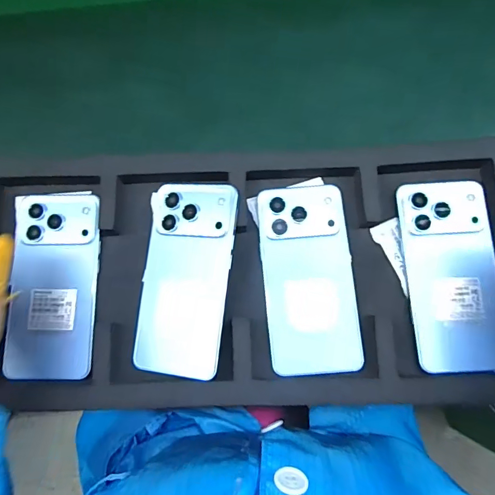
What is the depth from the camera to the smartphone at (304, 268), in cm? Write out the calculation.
Edge pixels: (296, 186), (320, 374)
True span parallel to the image plane ≈ 16.5 cm
Span in the image = √((320 − 296)² + (374 − 186)²) = 190 px
Focal length ≈ 410 px
Distance from the camera = focal length × true span / span in the image = 410 × 16.5 / 190 = 35.6 cm
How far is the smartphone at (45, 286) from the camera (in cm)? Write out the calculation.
Edge pixels: (59, 193), (45, 380)
True span parallel to the image plane ≈ 17.0 cm
Span in the image = √((59 − 45)² + (380 − 193)²) = 188 px
Distance from the camera = focal length × true span / span in the image = 410 × 17.0 / 188 = 37.1 cm
